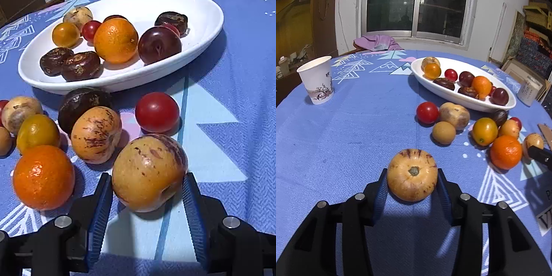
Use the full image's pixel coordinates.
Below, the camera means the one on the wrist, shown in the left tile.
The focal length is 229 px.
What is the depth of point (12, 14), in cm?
100.9
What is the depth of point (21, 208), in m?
0.151
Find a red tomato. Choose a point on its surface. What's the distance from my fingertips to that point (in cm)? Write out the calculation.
Where the fingertips would meet: at (150, 184), depth ≈ 12.9 cm
Red tomato: at (157, 112), depth ≈ 15.8 cm
Forward = object depth - fingertip depth = 15.8 - 12.9 = 2.9 cm
Right of the fingertips ≈ 0.5 cm
Down from the fingertips ≈ -4.3 cm
Straight-line distance = sqrt(forward^2 + right^2 + down^2) = sqrt(2.9^2 + 0.5^2 + (-4.3)^2) = 5.2 cm
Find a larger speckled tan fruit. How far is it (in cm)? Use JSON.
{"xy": [149, 173], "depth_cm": 11.3}
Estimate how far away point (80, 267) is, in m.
0.063
